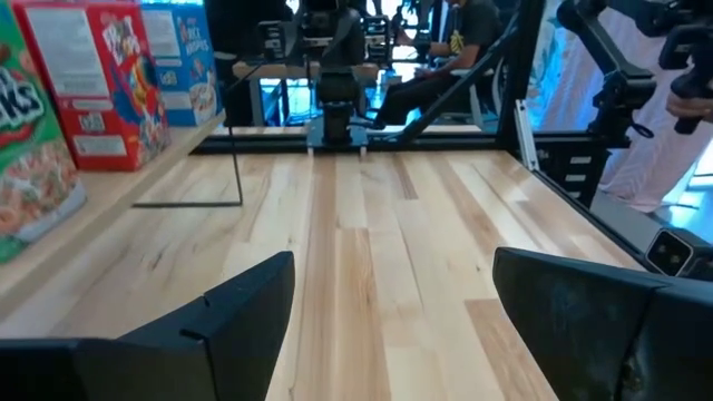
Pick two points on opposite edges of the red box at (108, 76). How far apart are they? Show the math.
Actual span ≈ 7.8 cm
Endpoints: (52, 91), (153, 66)
Apparent span = √((153 - 52)² + (91 - 66)²) = 104 px
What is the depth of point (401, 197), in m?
0.583
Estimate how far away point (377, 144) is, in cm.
77.0
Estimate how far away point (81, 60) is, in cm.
24.9
